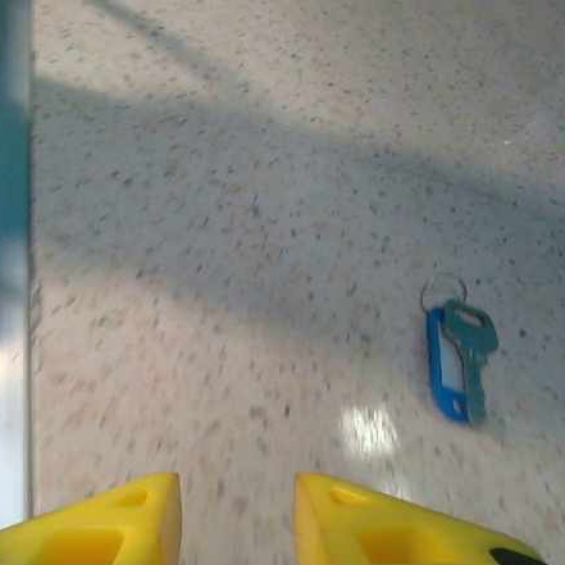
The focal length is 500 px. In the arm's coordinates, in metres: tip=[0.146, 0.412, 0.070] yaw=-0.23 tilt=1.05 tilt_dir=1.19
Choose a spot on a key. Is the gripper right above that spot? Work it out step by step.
Key: at (468, 327)
Going straight down, the gripper lands at: (187, 543)
Error right in the image ~ 0.108 m
Error up in the image ~ 0.081 m
Image right, in the arm's axes = (cos(yaw), sin(yaw)) = (cos(-0.23), sin(-0.23)) = (0.974, -0.228)
Image up, in the arm's axes = (-sin(yaw), cos(yaw)) = (0.228, 0.974)
Move = error right * image right + error up * image up = 0.108 * (0.974, -0.228) + 0.081 * (0.228, 0.974) = (0.124, 0.054) m
Target = tip + move = (0.146, 0.412) + (0.124, 0.054) = (0.270, 0.466) m
Length of the move = sqrt(0.124**2 + 0.054**2) = 0.135 m
Lined up (within 0.02 m)? 0.135 >= 0.02, so no
